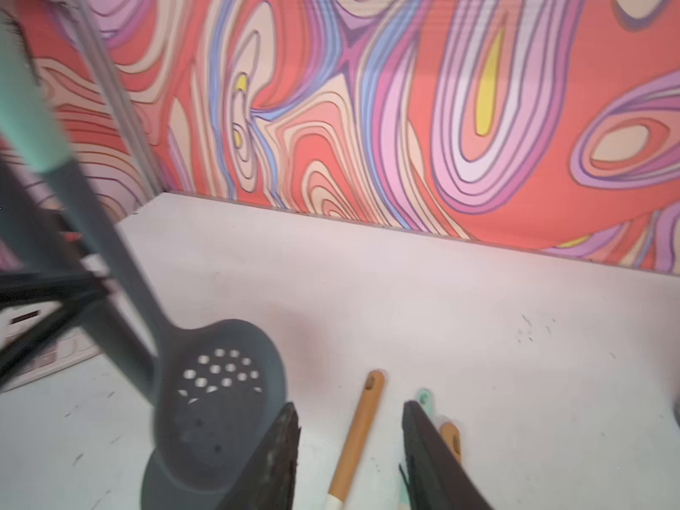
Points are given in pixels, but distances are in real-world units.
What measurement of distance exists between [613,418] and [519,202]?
1.091ft

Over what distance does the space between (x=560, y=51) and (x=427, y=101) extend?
18.6cm

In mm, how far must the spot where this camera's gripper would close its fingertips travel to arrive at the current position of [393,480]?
252

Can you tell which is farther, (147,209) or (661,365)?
(147,209)

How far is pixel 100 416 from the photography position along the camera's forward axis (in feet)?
1.120

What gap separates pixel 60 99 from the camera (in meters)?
0.560

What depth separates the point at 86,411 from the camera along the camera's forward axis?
347 millimetres

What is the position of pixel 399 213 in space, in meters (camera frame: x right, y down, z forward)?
(0.127, -0.082, 0.607)

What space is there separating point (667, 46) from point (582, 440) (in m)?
0.466

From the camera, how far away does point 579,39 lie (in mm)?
375

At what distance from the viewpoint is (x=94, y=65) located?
23.51 inches

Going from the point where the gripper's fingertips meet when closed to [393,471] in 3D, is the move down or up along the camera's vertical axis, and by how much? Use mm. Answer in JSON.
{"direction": "down", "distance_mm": 155}

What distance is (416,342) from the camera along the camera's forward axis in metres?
0.398

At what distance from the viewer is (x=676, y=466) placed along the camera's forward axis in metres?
0.281

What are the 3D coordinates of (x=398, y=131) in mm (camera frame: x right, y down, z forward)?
(107, -212, 518)

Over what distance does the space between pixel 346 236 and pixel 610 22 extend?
473 millimetres

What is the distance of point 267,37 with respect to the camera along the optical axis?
497 millimetres

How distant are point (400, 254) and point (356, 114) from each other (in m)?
0.254

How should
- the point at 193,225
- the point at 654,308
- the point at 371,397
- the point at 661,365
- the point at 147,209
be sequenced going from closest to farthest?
the point at 371,397 < the point at 661,365 < the point at 654,308 < the point at 193,225 < the point at 147,209

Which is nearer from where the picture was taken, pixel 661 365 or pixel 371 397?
pixel 371 397

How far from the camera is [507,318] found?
0.420 m

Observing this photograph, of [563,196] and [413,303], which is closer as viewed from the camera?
[413,303]

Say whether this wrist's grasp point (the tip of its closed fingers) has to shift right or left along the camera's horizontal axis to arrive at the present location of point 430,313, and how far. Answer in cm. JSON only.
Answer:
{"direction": "right", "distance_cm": 13.5}

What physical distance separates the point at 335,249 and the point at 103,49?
605 mm

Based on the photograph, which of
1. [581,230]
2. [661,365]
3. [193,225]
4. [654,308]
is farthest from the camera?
[193,225]

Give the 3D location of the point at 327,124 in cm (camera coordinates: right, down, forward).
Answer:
(-2.4, -23.4, 55.1)

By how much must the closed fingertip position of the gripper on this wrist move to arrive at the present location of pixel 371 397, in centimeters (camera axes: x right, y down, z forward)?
(3.2, 10.1, 23.0)
